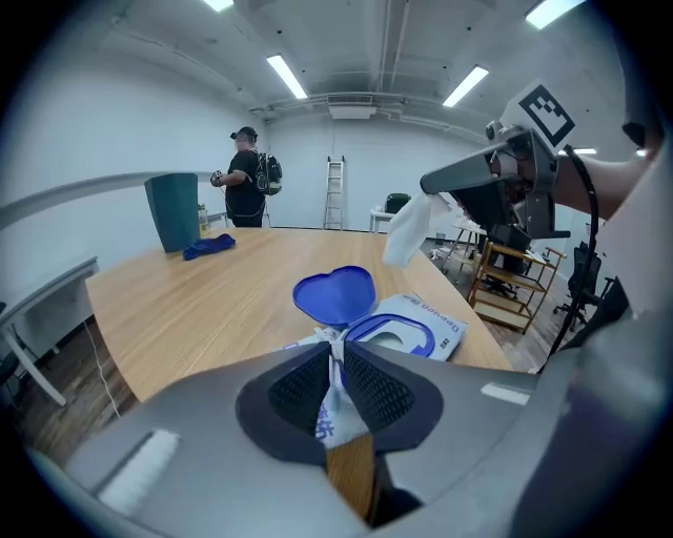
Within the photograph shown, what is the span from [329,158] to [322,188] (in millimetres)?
765

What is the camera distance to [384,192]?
11.293 feet

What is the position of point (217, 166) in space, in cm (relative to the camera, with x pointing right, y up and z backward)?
(-214.2, 177.0, -218.9)

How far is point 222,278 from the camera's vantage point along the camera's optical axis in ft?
0.981

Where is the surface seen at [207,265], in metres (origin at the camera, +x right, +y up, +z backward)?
(-0.346, -0.002, -0.359)

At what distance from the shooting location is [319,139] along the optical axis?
3.261 m

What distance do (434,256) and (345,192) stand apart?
8.011 ft

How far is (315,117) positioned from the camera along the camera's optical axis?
306.4 cm

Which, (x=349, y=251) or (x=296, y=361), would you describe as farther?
(x=349, y=251)

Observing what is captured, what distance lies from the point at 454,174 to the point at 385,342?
7.31 inches

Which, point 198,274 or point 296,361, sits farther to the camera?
point 198,274

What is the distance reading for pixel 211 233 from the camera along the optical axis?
0.721 m

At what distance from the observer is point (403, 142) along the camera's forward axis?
116.90 inches

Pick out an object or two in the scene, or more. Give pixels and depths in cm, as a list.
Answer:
- lid [338,294]: 18.5 cm
- white wipe [409,227]: 18.9 cm

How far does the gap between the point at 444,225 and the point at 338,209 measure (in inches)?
104.18

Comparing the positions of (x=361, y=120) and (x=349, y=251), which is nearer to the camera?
(x=349, y=251)

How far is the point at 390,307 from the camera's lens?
187 millimetres

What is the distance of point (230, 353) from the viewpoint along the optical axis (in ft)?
0.480
